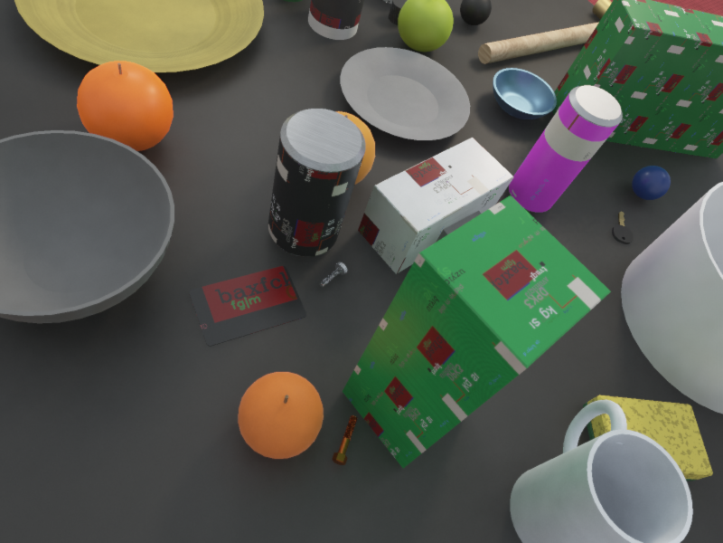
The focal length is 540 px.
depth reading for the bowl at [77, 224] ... 45.8 centimeters
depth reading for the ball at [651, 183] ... 61.9 centimeters
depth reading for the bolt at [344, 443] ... 40.7 centimeters
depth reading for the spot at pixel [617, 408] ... 38.1 centimeters
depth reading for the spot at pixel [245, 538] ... 36.6 centimeters
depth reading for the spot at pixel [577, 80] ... 65.2 centimeters
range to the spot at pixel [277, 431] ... 35.9 centimeters
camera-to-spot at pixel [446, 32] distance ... 67.1 centimeters
